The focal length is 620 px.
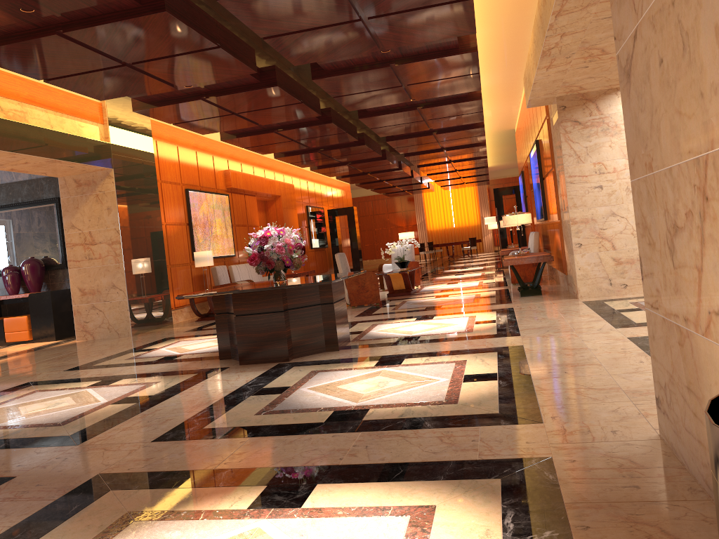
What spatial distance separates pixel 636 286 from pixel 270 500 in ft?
22.5

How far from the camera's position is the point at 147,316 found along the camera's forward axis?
34.8ft

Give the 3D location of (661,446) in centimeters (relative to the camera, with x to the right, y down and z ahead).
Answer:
(134, 89, 276)

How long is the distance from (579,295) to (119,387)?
5.82 m

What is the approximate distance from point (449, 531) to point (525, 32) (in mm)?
9366

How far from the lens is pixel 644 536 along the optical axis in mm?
2003

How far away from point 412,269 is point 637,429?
28.4 feet

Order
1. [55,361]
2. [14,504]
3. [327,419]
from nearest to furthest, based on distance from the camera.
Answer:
[14,504], [327,419], [55,361]

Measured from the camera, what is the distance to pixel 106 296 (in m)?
10.2

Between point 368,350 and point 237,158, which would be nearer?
point 368,350

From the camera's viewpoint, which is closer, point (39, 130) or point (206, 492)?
point (206, 492)

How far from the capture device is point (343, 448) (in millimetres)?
3221

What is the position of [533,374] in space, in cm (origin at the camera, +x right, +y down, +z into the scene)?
(123, 91, 438)

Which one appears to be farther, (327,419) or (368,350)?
(368,350)

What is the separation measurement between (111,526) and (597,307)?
20.3 feet

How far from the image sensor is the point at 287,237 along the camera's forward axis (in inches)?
260

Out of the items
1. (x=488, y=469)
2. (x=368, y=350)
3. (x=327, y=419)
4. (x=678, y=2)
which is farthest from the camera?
(x=368, y=350)

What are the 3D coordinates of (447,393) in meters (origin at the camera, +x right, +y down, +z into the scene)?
(0.58, 0.99, 4.12)

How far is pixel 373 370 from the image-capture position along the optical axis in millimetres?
5132

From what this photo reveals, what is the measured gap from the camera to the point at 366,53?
300 inches

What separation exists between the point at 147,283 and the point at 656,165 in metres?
9.63

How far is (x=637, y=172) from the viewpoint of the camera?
2761mm

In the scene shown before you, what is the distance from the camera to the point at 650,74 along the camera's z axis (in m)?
2.38
